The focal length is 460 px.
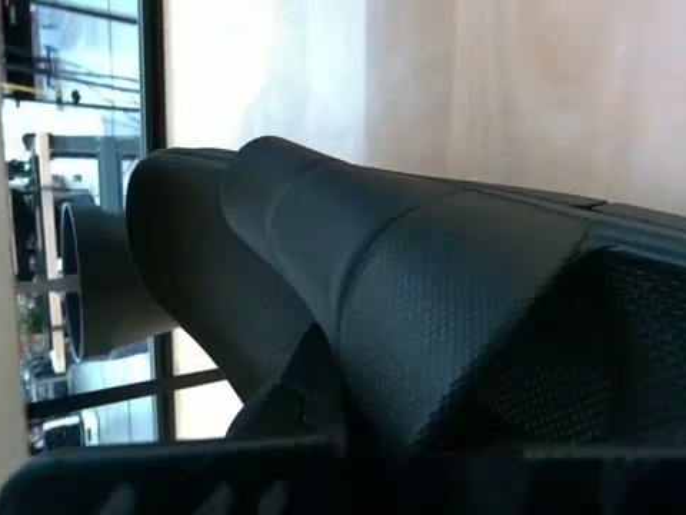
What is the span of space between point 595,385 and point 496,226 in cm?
2.9

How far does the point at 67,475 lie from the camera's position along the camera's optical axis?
0.03m

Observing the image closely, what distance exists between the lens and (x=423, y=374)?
69 millimetres

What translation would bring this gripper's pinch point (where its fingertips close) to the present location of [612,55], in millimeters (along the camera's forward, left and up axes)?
(21, -71, 75)

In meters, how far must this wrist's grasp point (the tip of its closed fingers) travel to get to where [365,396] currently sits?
0.03

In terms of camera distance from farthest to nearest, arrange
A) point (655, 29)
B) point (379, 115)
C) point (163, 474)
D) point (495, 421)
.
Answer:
point (379, 115) → point (655, 29) → point (495, 421) → point (163, 474)

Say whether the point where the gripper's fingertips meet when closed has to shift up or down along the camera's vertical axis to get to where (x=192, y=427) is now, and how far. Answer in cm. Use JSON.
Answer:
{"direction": "down", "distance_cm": 14.2}

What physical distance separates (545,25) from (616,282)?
104mm

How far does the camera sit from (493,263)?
7.3cm

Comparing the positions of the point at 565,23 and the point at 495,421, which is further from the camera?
the point at 565,23

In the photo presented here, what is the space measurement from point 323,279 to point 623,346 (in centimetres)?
5.1

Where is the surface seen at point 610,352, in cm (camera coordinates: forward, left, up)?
(7.5, -4.2, -1.5)

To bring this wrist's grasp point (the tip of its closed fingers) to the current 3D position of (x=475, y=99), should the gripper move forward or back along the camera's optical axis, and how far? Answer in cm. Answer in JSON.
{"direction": "forward", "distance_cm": 5.7}

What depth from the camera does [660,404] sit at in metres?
0.07

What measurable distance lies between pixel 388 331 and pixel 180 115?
1.298ft

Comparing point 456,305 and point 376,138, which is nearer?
point 456,305

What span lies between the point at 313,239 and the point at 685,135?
0.10 metres

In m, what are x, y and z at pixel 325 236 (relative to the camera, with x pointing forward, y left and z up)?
(0.093, 0.004, 0.004)

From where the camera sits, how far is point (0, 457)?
0.09m

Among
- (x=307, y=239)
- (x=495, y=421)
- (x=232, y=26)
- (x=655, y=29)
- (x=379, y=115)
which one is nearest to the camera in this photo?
(x=495, y=421)

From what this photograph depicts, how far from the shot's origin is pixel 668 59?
12.1 centimetres

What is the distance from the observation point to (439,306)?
0.236ft

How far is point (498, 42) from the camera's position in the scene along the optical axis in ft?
0.52

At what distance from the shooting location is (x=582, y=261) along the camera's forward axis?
73mm

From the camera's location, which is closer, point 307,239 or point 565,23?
point 307,239

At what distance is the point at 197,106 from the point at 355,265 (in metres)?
0.34

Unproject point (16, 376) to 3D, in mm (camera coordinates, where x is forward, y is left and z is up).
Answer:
(90, 68, -25)
